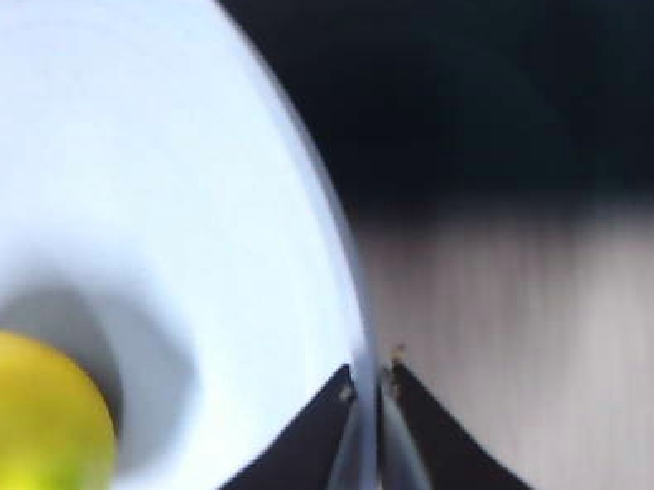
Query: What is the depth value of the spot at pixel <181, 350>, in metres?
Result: 0.175 m
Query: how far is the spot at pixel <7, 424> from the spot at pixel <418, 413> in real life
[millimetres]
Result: 107 mm
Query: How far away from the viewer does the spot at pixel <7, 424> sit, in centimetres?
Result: 17.2 cm
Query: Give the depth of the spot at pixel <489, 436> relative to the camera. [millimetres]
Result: 205 mm
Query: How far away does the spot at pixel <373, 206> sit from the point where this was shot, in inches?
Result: 8.3 in
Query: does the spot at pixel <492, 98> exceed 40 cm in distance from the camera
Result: nope
